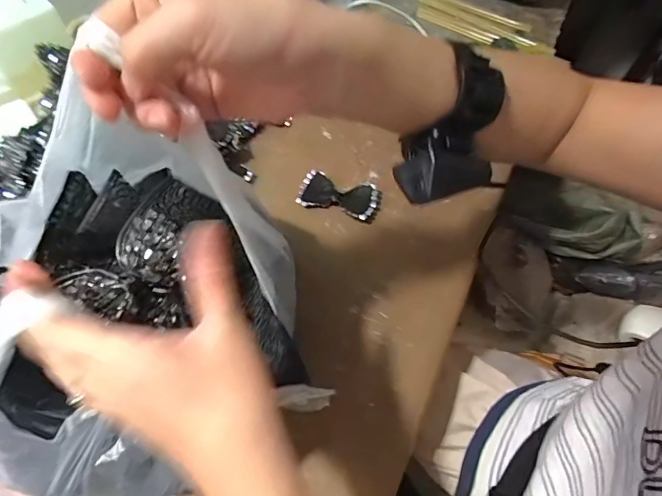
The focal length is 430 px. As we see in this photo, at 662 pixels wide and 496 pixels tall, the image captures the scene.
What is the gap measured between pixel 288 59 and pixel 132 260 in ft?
0.535

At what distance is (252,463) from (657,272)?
1196mm

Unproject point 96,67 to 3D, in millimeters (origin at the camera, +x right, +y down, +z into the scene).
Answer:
(-106, -82, 186)

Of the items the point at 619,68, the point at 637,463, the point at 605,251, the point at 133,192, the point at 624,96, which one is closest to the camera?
the point at 637,463

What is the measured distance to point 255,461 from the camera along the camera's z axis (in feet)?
0.653

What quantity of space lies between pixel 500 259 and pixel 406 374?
80.7cm

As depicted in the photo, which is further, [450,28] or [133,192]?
[450,28]

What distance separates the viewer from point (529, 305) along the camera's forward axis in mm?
1182

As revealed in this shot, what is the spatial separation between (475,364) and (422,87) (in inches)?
15.94

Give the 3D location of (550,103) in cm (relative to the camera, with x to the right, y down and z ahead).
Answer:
(15.8, -10.5, 31.1)

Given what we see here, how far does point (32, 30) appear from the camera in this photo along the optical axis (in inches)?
22.14

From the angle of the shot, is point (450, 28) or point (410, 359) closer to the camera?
point (410, 359)

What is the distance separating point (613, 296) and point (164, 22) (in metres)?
1.258

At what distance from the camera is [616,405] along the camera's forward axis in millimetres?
309

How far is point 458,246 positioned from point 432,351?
0.408 feet

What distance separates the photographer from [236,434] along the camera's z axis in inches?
7.88

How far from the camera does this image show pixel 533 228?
1176mm

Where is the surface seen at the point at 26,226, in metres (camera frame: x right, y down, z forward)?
(-0.213, -0.015, 0.289)

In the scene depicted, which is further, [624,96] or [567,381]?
[567,381]

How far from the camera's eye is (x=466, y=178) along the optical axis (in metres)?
0.280

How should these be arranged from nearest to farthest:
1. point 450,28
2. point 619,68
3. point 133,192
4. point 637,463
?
point 637,463
point 133,192
point 450,28
point 619,68

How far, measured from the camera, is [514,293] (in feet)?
3.845

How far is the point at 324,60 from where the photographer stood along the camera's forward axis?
200 millimetres
